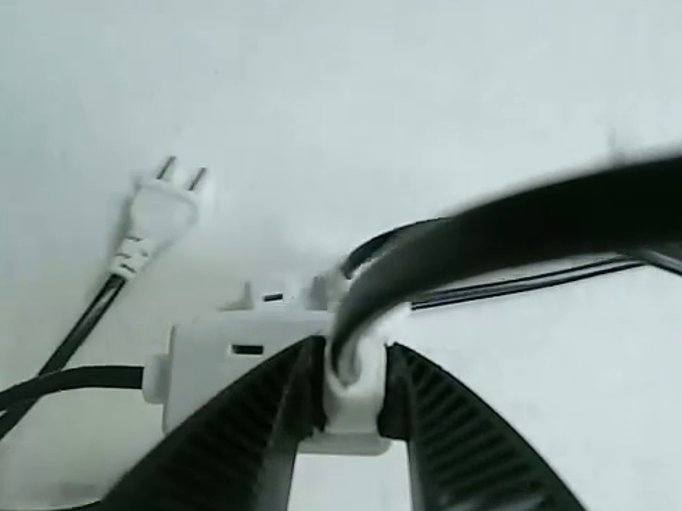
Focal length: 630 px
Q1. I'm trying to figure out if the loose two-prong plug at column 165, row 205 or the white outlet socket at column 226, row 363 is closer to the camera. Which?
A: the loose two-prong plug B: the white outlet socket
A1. B

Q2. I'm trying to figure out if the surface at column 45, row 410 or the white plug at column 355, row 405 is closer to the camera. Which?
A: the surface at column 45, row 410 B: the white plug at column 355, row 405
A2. B

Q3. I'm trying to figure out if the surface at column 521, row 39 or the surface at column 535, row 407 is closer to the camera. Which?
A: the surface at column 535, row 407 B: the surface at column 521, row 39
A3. A

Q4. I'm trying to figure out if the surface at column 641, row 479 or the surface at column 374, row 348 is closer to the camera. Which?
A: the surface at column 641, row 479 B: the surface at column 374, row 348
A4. B

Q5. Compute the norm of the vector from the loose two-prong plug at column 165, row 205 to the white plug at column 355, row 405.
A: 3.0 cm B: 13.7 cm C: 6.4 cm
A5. B

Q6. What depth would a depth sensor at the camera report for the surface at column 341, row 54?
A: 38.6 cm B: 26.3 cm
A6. B

